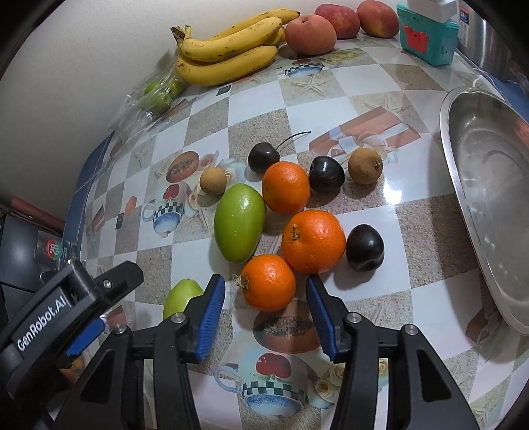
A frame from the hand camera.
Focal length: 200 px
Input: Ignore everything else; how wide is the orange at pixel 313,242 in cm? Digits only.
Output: 3.8
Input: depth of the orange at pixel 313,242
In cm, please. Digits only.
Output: 10.8
